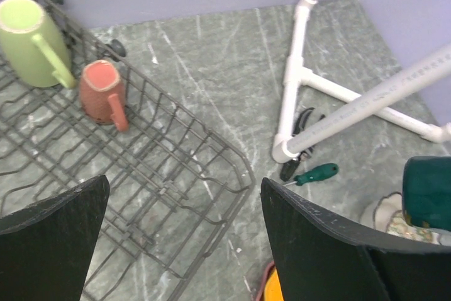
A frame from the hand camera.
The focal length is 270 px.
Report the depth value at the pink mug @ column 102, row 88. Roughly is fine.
347mm.
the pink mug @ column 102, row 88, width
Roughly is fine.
61mm.
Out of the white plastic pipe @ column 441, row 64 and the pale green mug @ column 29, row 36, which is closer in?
The white plastic pipe.
